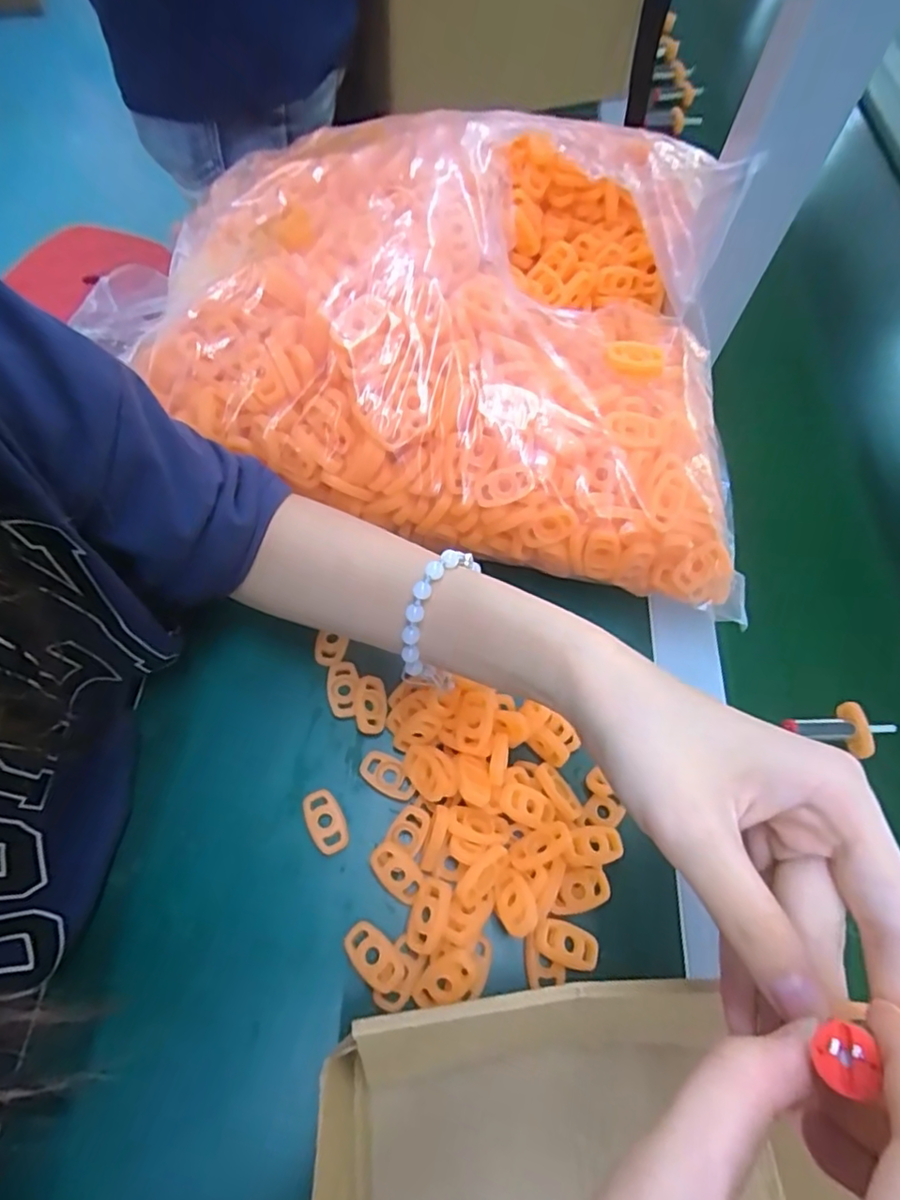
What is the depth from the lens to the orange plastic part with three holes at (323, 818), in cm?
31.3
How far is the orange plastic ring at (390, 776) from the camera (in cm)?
32.5
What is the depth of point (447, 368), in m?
0.305
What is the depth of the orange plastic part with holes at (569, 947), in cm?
28.5
